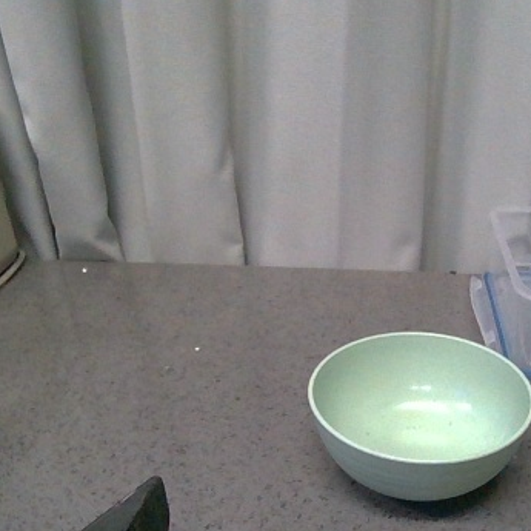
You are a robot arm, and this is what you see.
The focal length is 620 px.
Q: Say whether the green bowl at [422, 414] is left of the gripper.
A: no
Q: How far forward, along the gripper's axis, is the green bowl at [422, 414] from the tips of the jaws? No need to be exact.
A: 27cm
